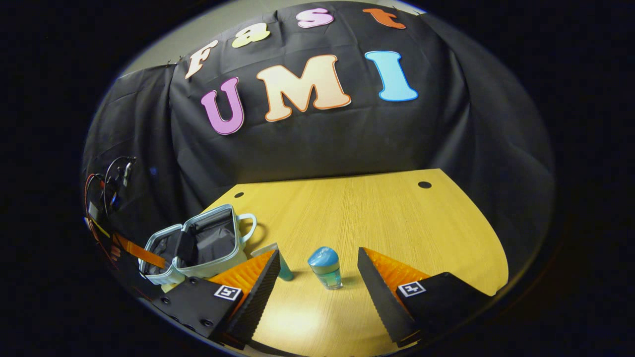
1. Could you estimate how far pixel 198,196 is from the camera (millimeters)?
970 mm.
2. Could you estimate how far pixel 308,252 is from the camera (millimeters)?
357 mm.
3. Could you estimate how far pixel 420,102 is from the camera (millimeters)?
498 mm.
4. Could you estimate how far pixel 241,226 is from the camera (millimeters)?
502 mm.
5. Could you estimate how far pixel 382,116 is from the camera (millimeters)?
559 mm.
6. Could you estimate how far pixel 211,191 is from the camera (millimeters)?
939 mm.
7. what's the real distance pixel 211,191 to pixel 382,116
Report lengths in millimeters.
1129 mm.
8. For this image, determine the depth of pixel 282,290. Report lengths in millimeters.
261 mm.
